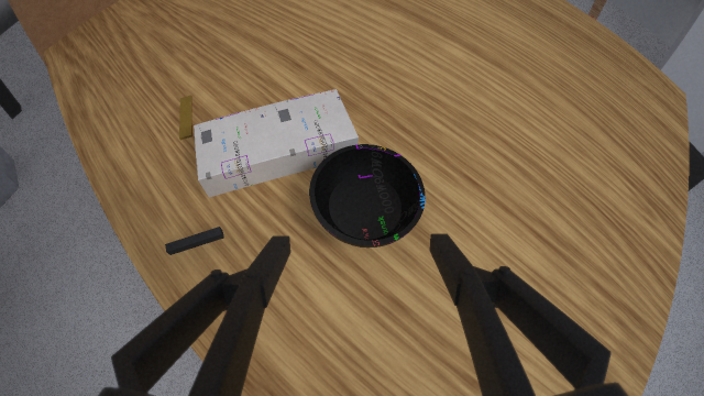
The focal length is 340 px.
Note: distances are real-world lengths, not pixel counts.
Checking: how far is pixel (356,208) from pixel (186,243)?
approx. 17.2 centimeters

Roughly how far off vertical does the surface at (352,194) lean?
approx. 90 degrees

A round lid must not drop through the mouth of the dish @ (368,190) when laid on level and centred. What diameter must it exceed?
approx. 9.8 centimeters

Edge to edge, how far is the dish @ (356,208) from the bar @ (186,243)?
approx. 9.2 centimeters

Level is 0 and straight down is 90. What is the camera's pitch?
approx. 61 degrees

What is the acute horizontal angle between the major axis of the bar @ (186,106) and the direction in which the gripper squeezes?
approx. 73 degrees

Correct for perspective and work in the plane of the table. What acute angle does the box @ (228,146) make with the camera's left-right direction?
approx. 19 degrees

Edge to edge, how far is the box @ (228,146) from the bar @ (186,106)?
approx. 2.2 centimeters

